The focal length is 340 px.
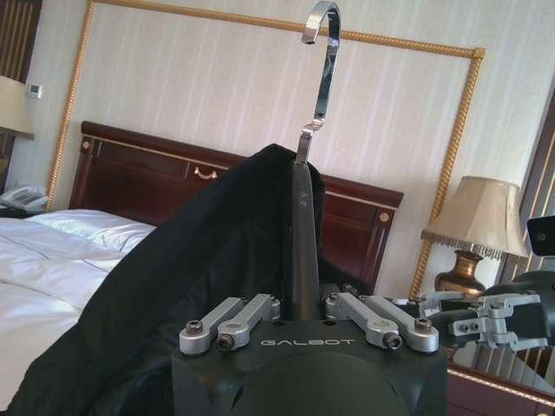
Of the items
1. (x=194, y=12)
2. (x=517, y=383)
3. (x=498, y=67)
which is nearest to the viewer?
(x=517, y=383)

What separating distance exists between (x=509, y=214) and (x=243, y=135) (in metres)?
1.381

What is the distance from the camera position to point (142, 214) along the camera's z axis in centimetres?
208.0

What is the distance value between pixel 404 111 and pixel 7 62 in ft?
8.586

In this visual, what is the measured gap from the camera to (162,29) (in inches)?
82.61

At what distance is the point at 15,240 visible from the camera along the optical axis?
47.52 inches

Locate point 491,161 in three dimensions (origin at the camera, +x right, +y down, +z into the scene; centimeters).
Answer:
(108.2, -25.8, 173.2)

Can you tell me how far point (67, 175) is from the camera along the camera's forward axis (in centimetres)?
223.0

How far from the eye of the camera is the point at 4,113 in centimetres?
199.0

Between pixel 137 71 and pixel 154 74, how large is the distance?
125 mm

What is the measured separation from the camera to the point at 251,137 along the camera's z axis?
1.985 meters

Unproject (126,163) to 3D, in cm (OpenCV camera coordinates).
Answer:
(-94.2, -30.0, 209.3)

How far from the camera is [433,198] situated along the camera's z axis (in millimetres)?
1787

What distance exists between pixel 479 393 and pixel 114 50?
263.2 cm

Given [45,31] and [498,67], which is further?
[45,31]

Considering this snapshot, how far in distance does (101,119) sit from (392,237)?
6.316 feet

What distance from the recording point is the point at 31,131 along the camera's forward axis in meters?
2.157

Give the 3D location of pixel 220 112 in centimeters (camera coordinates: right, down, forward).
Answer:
(-34.7, -59.2, 202.2)

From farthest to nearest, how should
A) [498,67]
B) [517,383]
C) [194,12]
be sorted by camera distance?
[194,12], [498,67], [517,383]

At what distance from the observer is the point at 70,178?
2.225 metres

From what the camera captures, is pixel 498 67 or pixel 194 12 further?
pixel 194 12

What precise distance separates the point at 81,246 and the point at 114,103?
1.198 m

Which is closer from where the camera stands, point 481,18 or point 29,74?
point 481,18
